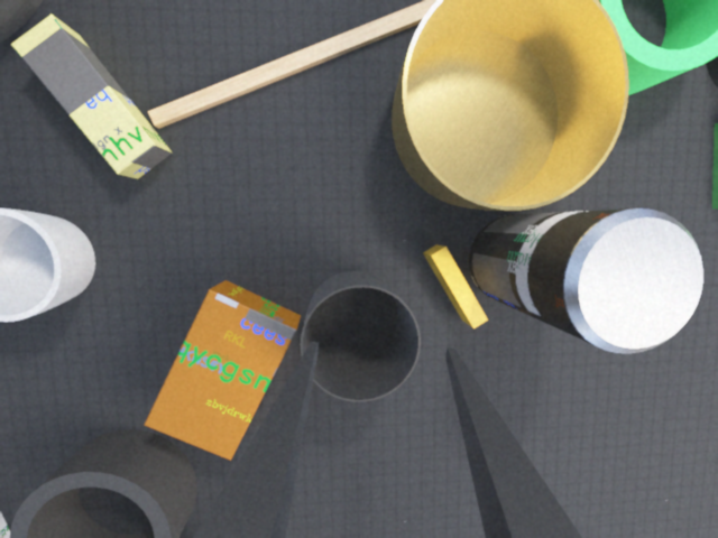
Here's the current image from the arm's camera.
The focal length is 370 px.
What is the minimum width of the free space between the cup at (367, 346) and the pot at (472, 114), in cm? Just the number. 7
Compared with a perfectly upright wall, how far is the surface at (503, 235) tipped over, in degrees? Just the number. 0
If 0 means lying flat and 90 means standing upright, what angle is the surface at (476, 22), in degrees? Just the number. 84
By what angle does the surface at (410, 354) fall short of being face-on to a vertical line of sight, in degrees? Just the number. 90
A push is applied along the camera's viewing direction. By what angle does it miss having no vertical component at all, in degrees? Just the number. 82
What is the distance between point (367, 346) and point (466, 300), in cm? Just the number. 8
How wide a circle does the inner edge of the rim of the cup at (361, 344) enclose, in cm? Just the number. 7
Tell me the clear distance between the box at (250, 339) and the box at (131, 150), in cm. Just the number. 9
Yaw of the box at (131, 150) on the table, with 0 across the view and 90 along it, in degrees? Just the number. 54
